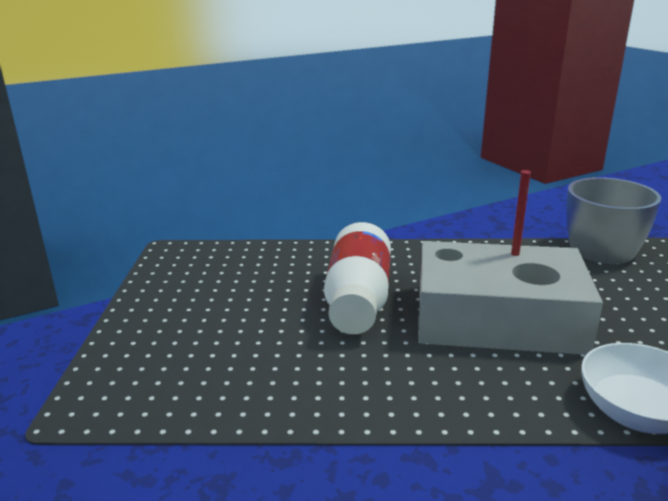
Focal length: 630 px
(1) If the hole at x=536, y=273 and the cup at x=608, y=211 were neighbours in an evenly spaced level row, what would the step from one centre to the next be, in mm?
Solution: 143
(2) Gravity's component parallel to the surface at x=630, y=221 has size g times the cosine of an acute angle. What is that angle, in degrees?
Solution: 4
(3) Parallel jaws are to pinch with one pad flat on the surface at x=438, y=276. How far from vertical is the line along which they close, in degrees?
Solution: 0
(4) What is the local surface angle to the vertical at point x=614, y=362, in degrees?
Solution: 33
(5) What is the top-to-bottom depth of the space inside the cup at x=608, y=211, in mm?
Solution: 49
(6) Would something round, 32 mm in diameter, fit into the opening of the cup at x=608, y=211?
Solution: yes
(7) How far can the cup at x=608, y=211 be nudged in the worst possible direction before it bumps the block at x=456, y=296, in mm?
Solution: 56
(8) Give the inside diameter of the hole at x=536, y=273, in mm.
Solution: 30
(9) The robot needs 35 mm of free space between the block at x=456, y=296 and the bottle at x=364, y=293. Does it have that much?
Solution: no
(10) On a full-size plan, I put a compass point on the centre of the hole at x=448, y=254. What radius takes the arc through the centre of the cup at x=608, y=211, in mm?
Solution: 165
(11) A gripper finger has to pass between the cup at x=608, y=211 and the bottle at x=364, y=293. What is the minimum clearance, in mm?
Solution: 151
